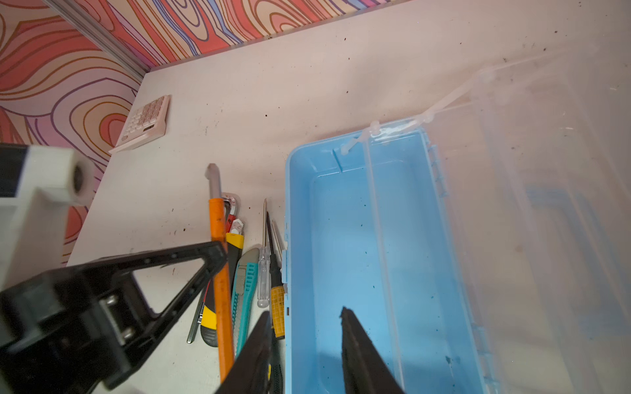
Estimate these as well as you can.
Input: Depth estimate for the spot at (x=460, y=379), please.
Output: 19.9 cm.
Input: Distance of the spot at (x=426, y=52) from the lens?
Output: 33.5 cm.
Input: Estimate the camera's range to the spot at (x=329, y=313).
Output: 26.7 cm.
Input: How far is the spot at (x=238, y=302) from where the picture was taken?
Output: 30.8 cm.
